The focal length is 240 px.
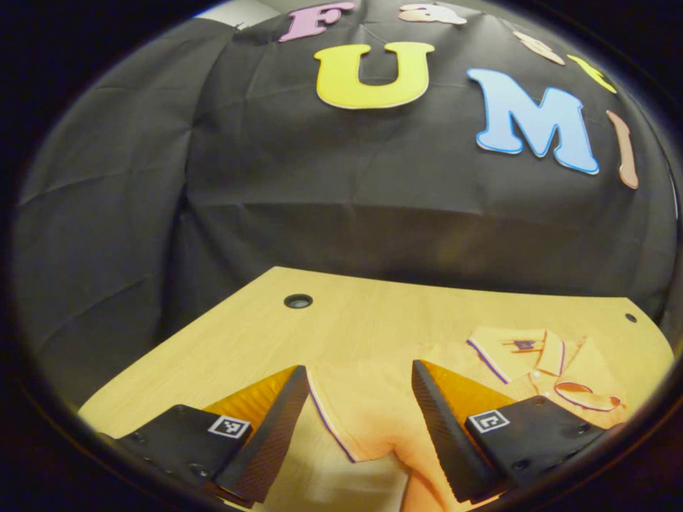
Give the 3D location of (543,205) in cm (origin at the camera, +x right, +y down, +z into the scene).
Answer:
(45.1, -13.6, 36.1)

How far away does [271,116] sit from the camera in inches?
19.84

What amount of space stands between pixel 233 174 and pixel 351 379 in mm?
640

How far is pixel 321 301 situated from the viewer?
17.04 inches

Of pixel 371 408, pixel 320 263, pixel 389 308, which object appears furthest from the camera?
pixel 320 263

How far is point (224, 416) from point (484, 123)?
25.34 inches

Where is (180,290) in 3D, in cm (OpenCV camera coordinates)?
(-60.4, 13.8, 70.7)

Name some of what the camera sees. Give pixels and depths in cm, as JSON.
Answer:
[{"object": "wooden table", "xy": [356, 313], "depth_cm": 39.0}, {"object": "collar", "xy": [531, 353], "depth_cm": 22.0}]

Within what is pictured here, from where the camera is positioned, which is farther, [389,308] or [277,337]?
[389,308]

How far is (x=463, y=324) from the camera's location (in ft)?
1.111

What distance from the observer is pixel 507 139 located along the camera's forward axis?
0.357 meters

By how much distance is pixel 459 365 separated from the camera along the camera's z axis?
0.767ft

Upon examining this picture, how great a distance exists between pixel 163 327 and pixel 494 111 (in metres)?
1.222

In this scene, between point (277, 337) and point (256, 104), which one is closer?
point (277, 337)

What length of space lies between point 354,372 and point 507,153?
56.8 cm

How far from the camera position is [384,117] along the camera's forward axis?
43.5 cm

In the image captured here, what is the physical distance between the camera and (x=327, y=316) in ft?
1.257

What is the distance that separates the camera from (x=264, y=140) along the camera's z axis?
528 mm
